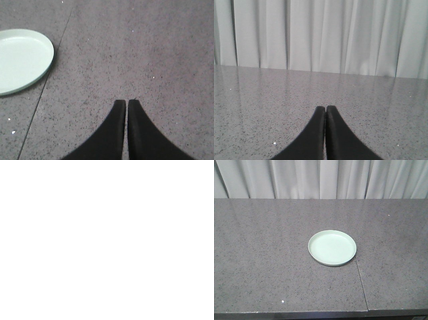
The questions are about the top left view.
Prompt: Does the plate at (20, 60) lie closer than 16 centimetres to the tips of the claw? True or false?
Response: false

